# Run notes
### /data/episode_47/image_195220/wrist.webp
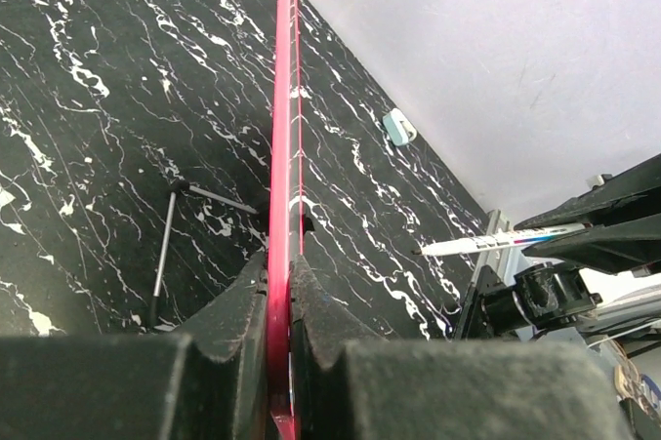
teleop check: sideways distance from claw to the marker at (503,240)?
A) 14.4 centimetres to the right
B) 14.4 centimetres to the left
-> A
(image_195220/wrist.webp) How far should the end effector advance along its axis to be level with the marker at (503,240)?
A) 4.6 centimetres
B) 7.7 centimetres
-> B
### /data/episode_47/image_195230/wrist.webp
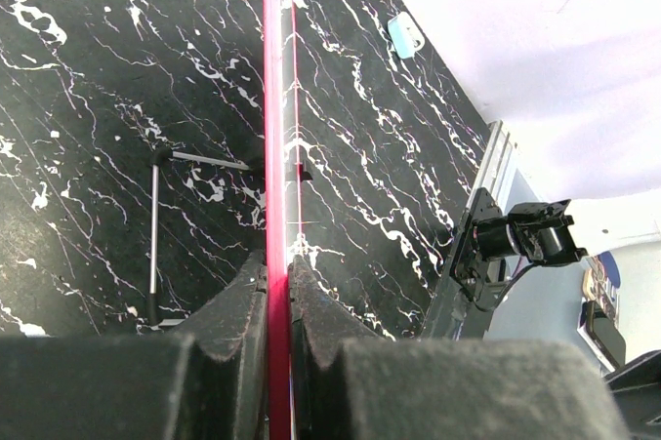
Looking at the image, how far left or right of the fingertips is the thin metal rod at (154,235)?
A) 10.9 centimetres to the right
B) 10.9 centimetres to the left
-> B
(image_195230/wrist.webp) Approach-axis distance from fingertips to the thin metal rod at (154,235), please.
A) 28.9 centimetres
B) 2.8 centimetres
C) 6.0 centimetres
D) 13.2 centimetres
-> D
